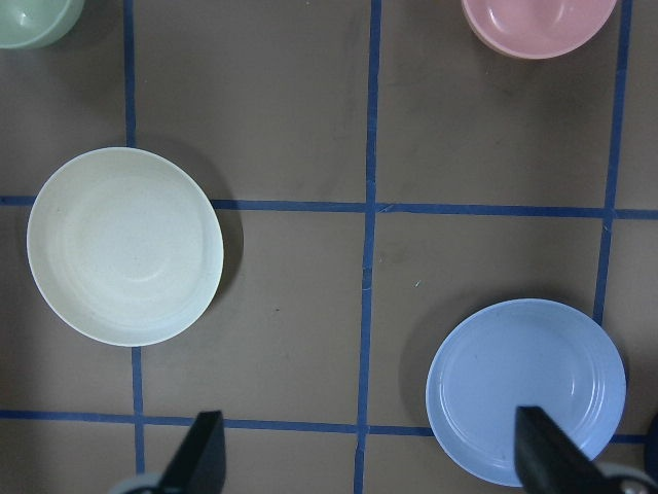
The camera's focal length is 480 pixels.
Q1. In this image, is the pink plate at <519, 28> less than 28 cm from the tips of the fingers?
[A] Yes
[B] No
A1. [B]

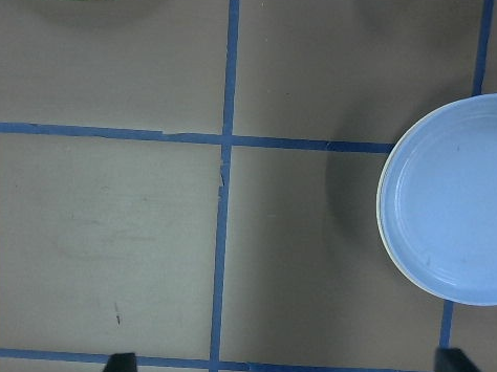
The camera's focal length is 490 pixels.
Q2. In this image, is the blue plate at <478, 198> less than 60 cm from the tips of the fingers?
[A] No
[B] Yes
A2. [B]

